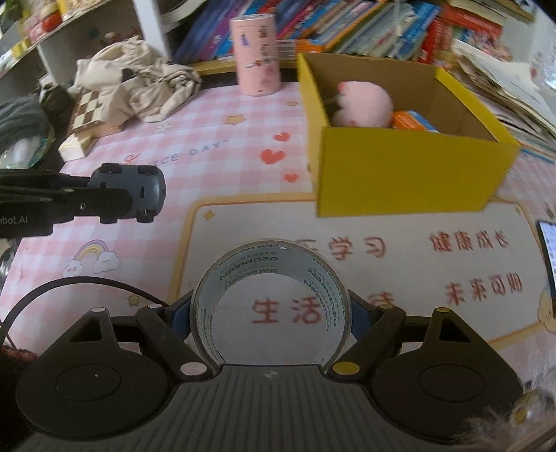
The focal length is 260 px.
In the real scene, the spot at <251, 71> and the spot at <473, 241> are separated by 46 centimetres, point to point.
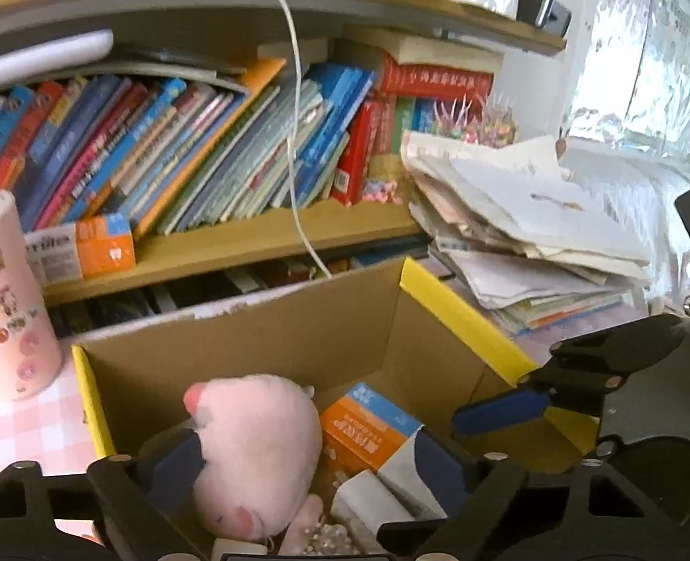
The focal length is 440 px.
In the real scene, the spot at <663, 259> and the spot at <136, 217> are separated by 149 centimetres, point to point.
